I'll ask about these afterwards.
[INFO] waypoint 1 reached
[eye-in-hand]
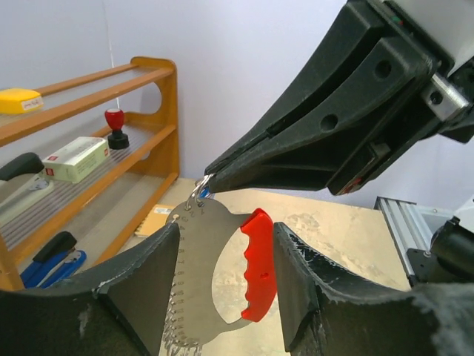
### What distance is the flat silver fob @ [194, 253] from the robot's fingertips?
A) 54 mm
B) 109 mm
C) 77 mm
A)

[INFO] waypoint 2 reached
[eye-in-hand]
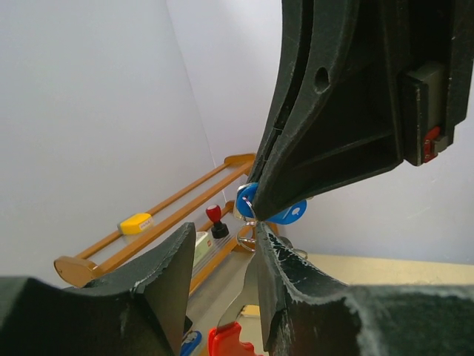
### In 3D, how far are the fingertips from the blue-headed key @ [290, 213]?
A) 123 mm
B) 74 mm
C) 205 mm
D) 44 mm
D)

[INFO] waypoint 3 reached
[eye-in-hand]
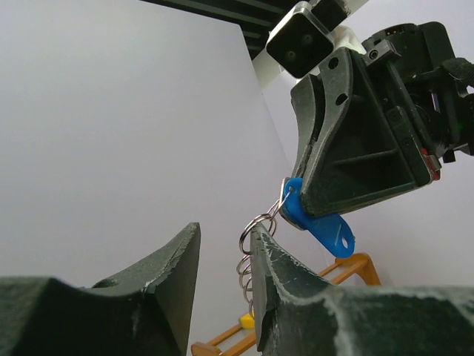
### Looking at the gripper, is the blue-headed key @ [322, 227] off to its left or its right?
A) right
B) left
A)

